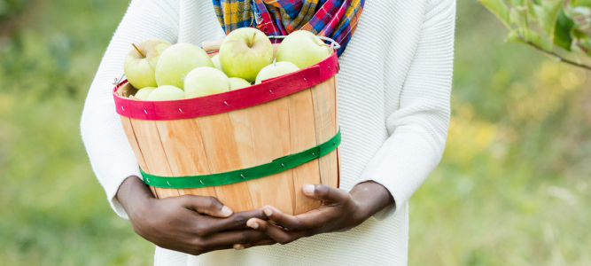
What would you say the width of the wooden bushel basket is? Use millimetres.
=> 280mm.
wondering how long the green apple near x=180, y=64 is
Use millimetres.
=> 76mm.
What is the depth value of the green apple near x=180, y=64? Use millimetres.
=> 1033mm.
